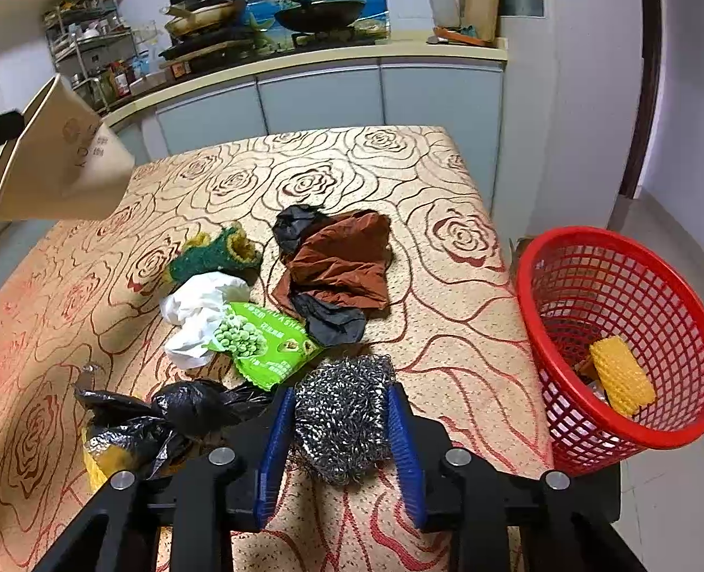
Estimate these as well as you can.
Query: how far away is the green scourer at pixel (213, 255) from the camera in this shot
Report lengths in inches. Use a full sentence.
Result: The z-distance from the camera to the green scourer at pixel (213, 255) is 8 in.
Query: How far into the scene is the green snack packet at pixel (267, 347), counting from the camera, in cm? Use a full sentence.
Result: Seen from the camera, the green snack packet at pixel (267, 347) lies at a depth of 16 cm.
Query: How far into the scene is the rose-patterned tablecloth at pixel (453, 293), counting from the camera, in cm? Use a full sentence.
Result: The rose-patterned tablecloth at pixel (453, 293) sits 20 cm from the camera.
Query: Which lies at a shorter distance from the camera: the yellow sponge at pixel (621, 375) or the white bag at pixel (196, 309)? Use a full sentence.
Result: Checking the yellow sponge at pixel (621, 375) against the white bag at pixel (196, 309), the one with less depth is the white bag.
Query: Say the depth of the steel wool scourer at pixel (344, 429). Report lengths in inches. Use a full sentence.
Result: Relative to the camera, the steel wool scourer at pixel (344, 429) sits at a depth of 4 in.
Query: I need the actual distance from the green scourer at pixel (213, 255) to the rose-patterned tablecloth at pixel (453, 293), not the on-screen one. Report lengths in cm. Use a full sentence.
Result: The segment joining the green scourer at pixel (213, 255) and the rose-patterned tablecloth at pixel (453, 293) has a length of 16 cm.
